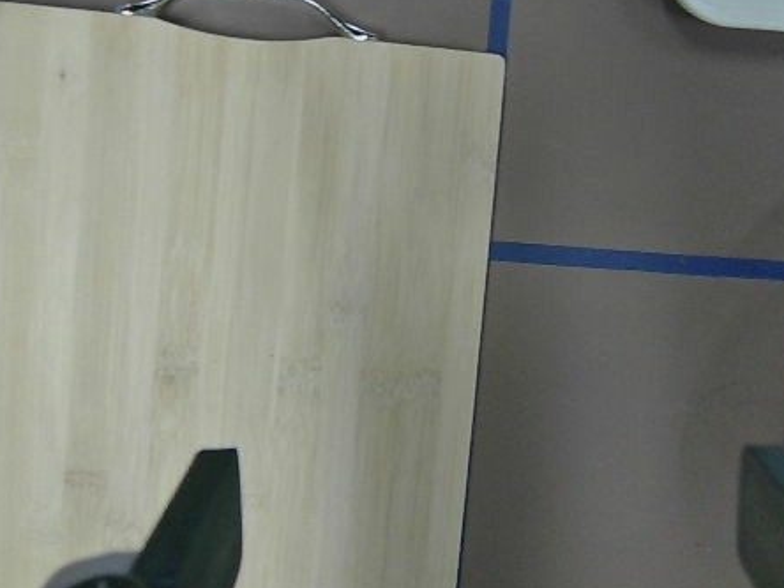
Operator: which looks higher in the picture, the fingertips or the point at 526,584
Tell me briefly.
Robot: In the picture, the fingertips appear higher than the point at 526,584.
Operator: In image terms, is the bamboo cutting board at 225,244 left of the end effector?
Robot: yes
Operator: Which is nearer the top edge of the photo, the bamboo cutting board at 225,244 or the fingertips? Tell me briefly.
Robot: The bamboo cutting board at 225,244 is nearer the top of the photo than the fingertips.
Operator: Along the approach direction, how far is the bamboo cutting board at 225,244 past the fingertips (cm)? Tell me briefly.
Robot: Close to 22.1 centimeters.
